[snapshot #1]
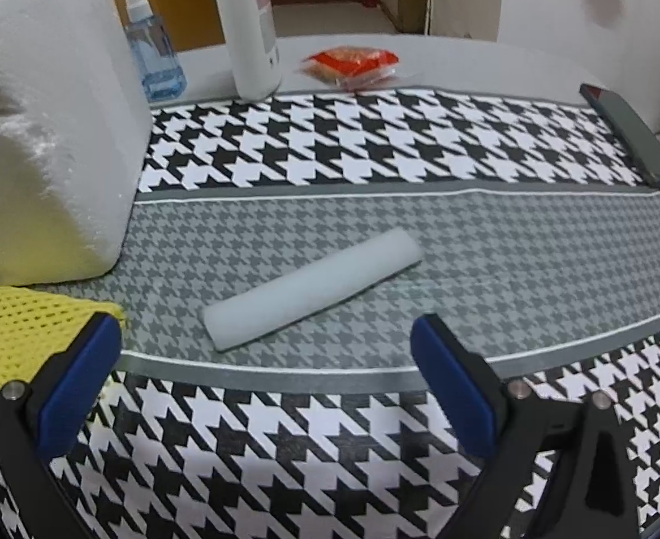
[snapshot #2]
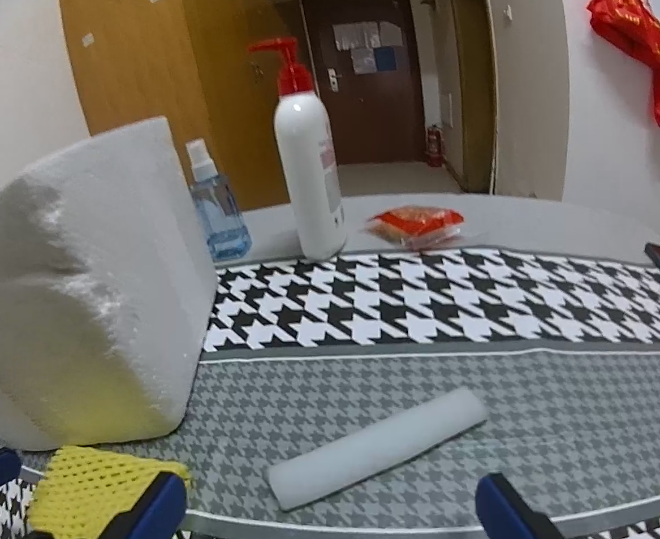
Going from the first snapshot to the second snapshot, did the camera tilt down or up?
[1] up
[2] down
1
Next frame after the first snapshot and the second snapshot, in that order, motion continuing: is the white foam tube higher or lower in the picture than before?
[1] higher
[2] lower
2
